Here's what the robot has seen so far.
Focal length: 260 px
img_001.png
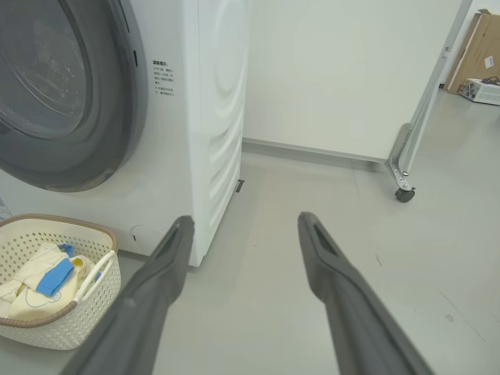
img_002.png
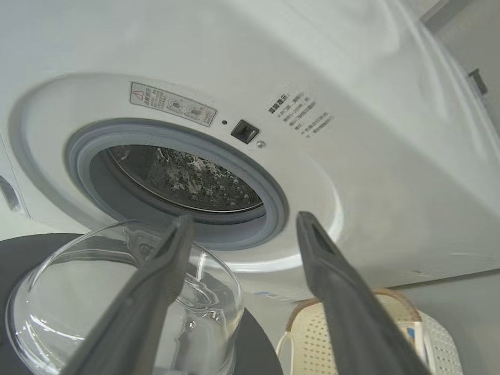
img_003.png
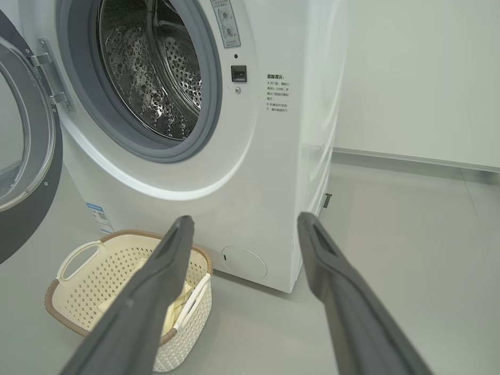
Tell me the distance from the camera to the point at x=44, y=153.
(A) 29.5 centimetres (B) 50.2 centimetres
B
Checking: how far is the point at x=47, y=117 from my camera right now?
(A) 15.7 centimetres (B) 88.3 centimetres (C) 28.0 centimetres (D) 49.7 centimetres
D
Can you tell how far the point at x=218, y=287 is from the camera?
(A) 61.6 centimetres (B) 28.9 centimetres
A
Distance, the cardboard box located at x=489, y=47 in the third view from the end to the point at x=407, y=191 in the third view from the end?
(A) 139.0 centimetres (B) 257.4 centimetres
B
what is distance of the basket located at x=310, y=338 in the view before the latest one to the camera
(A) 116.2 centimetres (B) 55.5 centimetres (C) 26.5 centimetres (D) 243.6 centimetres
B
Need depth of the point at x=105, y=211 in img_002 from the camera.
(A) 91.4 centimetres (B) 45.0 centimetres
B
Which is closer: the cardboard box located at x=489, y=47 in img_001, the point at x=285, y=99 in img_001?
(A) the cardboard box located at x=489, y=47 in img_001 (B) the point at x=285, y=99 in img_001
B
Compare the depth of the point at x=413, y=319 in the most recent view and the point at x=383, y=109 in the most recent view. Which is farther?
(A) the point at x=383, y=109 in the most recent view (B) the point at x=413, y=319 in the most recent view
A
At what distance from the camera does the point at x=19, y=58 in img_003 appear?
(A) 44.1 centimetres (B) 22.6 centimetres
A
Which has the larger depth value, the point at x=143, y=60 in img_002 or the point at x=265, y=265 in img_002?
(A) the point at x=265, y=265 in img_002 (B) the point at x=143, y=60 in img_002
A
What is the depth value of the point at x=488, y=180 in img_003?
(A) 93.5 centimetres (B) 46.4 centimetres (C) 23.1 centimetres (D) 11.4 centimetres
A
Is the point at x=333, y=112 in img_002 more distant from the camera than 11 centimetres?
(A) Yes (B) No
A
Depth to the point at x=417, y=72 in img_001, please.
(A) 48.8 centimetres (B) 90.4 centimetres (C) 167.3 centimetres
B
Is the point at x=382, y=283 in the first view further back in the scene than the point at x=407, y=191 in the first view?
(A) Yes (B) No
B
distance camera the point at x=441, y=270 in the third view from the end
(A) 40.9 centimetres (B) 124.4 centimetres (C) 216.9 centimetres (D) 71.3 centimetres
D
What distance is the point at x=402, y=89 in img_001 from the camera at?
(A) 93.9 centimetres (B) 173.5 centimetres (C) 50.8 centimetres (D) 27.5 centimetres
A
